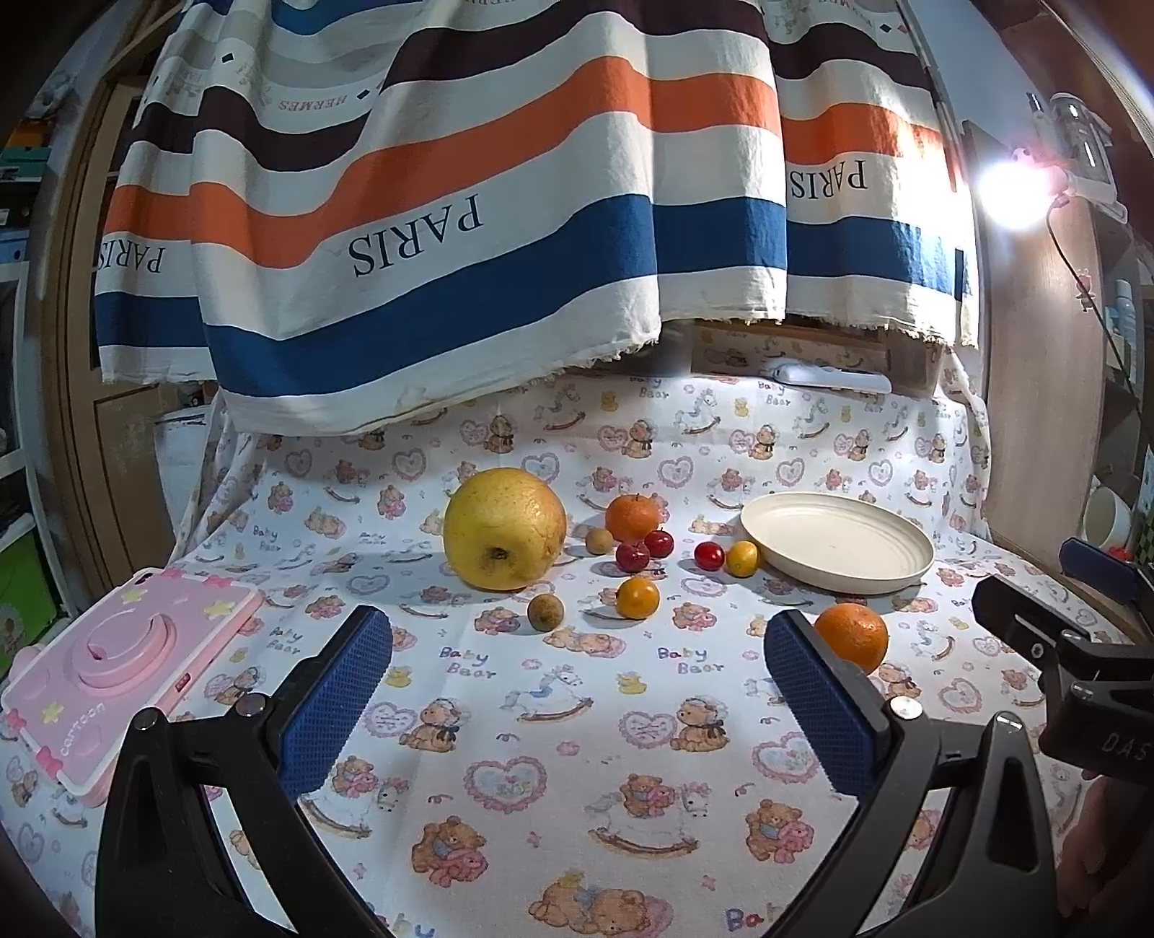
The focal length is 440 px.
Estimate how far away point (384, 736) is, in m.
0.18
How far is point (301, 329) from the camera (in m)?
0.33
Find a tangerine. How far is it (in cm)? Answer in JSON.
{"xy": [851, 630], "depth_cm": 20.0}
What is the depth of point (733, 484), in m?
0.44
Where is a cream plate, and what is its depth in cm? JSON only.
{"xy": [831, 542], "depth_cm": 37.4}
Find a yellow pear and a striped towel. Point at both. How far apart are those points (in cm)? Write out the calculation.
Yellow pear: at (503, 532), depth: about 28.6 cm
Striped towel: at (370, 213), depth: about 30.0 cm
Offset in the image plane: about 29.3 cm
Depth offset = 30.0 - 28.6 = 1.4 cm
Distance = sqrt(offset in the image plane^2 + depth offset^2) = sqrt(29.3^2 + 1.4^2) = 29.3 cm
